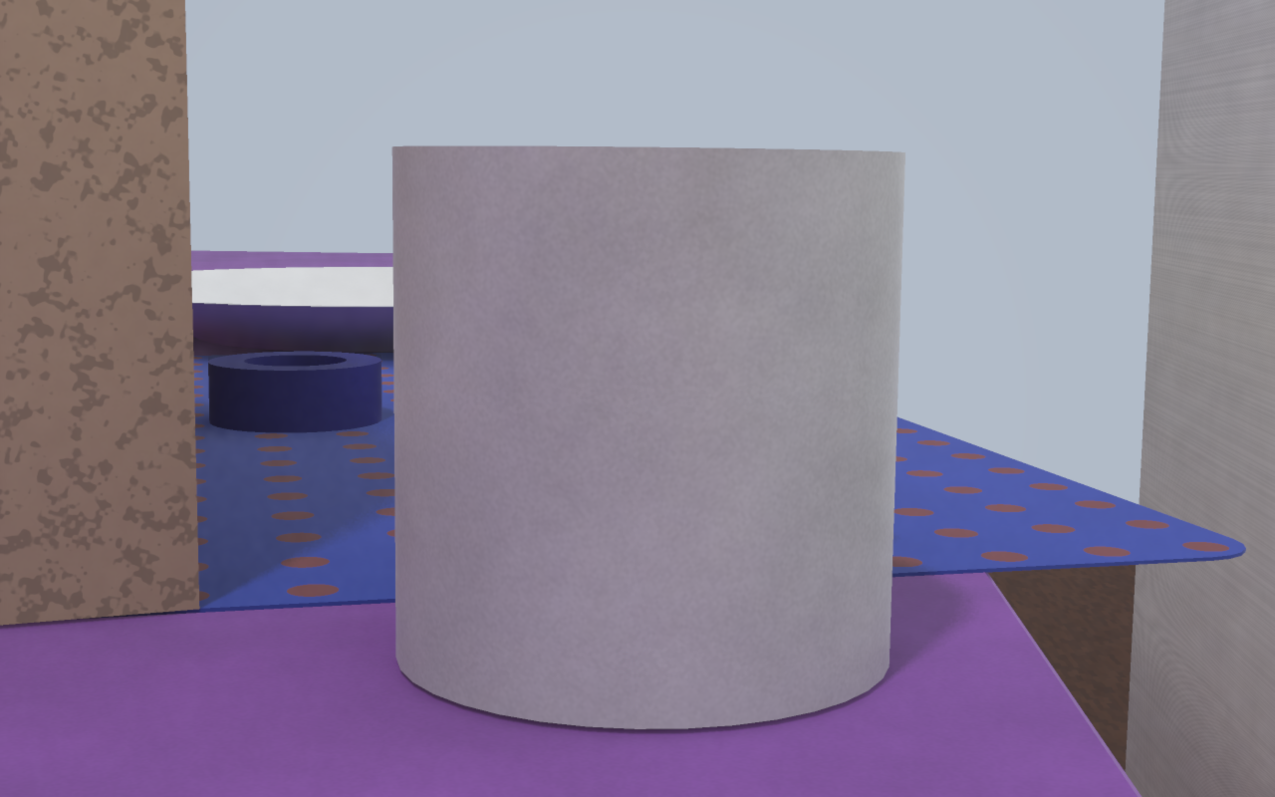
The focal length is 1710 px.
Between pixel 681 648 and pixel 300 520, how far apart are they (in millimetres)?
166

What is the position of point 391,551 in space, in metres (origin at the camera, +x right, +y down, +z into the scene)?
(-0.052, 0.032, 0.360)

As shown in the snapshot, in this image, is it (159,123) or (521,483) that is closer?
(521,483)

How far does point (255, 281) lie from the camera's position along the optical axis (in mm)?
908

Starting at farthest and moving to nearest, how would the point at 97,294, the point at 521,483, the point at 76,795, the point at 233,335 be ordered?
the point at 233,335
the point at 97,294
the point at 521,483
the point at 76,795

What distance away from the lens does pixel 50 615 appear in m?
0.302

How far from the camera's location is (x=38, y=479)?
299mm

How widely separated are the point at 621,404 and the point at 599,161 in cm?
3.4

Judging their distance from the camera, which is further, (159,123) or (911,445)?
(911,445)

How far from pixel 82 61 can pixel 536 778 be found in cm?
15.0

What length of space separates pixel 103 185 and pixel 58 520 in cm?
5.9

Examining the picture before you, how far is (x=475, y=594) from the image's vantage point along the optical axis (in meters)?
0.254

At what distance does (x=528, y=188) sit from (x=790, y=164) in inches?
1.46

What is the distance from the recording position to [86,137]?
11.59 inches

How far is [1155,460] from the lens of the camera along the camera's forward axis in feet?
5.077

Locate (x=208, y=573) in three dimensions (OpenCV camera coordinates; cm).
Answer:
(-8.5, 3.5, 33.9)

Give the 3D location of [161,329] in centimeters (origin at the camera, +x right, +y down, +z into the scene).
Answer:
(-8.4, -1.2, 30.3)

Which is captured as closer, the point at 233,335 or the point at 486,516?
the point at 486,516

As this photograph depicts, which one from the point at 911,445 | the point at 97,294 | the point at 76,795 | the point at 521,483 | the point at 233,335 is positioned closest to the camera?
the point at 76,795

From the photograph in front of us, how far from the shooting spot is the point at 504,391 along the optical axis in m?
0.247

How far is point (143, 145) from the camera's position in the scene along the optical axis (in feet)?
0.978

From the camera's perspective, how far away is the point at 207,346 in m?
0.767

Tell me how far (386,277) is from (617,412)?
711 mm
